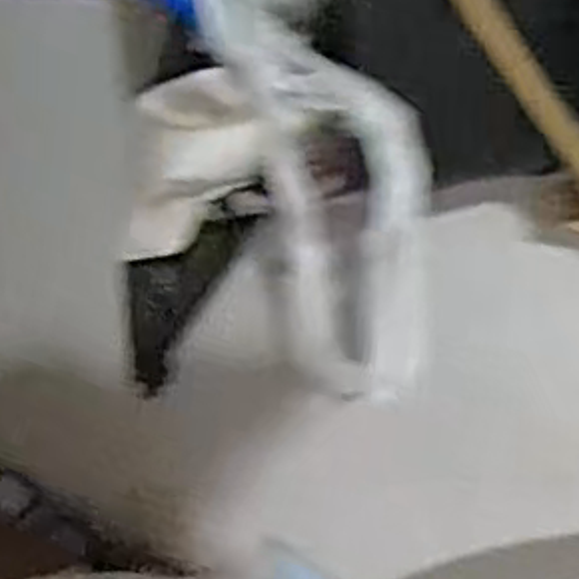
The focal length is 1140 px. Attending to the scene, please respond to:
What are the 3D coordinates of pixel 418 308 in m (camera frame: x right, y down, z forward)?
(0.063, 0.010, 0.563)

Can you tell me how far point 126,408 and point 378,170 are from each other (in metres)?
0.548

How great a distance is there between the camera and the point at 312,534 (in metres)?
0.911

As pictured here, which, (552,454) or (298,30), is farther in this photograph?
(552,454)

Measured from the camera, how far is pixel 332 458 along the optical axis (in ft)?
2.881

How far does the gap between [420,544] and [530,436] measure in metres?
0.126

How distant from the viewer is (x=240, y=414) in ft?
3.184

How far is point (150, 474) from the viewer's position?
3.355ft

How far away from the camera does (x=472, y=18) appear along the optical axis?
20.04 inches

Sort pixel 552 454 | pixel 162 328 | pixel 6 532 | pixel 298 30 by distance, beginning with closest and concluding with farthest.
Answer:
pixel 298 30, pixel 162 328, pixel 552 454, pixel 6 532

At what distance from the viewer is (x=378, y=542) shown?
2.828 ft

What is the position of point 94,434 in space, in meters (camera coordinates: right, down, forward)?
(-0.176, 0.131, 1.019)

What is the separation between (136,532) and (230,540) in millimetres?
90

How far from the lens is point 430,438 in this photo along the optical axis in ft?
2.647

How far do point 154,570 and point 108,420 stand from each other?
0.475 ft

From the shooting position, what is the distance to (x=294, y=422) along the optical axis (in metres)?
0.900

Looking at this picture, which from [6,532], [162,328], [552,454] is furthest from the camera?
[6,532]

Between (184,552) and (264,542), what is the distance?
0.102m

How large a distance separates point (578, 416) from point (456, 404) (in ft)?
0.279

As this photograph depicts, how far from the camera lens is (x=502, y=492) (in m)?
0.790

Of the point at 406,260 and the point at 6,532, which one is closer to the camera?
the point at 406,260

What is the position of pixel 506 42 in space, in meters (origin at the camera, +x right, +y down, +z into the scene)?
(0.094, -0.107, 0.516)

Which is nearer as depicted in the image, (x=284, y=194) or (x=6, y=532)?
(x=284, y=194)
